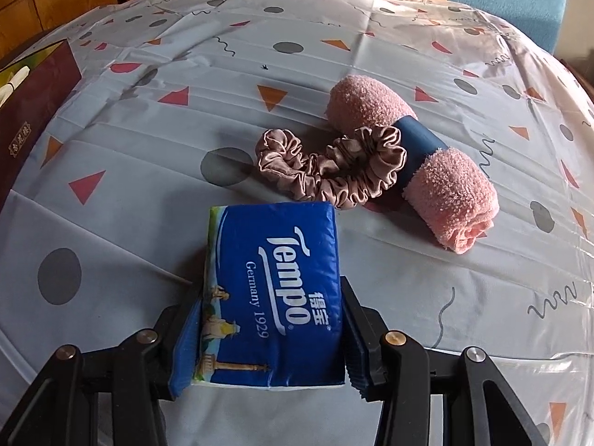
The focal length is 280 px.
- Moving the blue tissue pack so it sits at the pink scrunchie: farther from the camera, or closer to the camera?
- Farther.
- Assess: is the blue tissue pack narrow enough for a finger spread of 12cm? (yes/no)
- Yes.
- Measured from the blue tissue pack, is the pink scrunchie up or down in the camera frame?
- Up.
